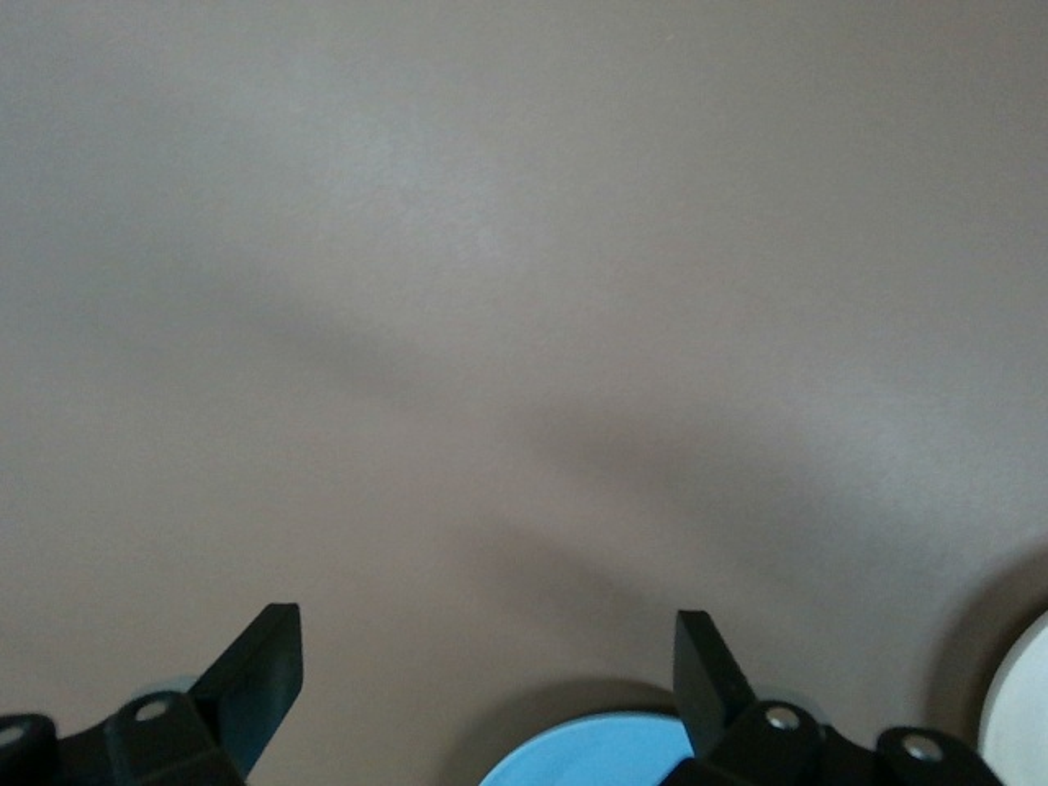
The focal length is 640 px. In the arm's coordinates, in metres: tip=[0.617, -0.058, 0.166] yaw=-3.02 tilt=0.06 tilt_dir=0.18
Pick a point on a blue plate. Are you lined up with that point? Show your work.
Blue plate: at (613, 749)
Going straight down, the gripper lands at: (529, 489)
Offset right in the image ≈ 0.043 m
Offset up in the image ≈ -0.143 m
Image right, in the arm's axes = (cos(yaw), sin(yaw)) = (cos(-3.02), sin(-3.02)) = (-0.993, -0.121)
Image up, in the arm's axes = (-sin(yaw), cos(yaw)) = (0.121, -0.993)
Move = offset right × image right + offset up × image up = 0.043 × (-0.993, -0.121) + (-0.143) × (0.121, -0.993) = (-0.060, 0.137) m
New position = tip + move = (0.617, -0.058) + (-0.060, 0.137) = (0.557, 0.079) m
Distance to move = √((-0.060)² + 0.137²) = 0.150 m
Lined up (within 0.02 m)? 0.150 ≥ 0.02, so no
